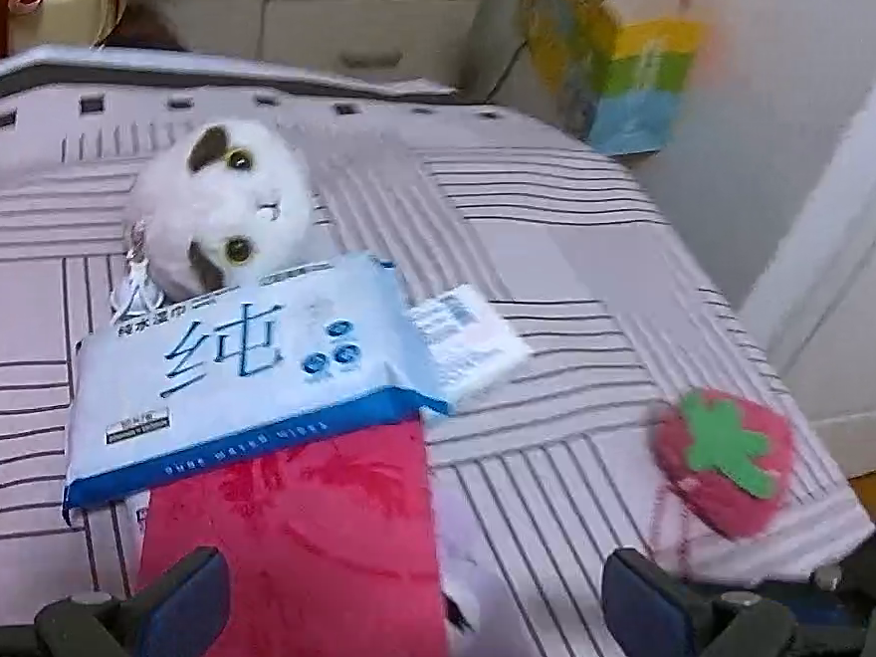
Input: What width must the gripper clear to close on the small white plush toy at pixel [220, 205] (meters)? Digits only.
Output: 0.065
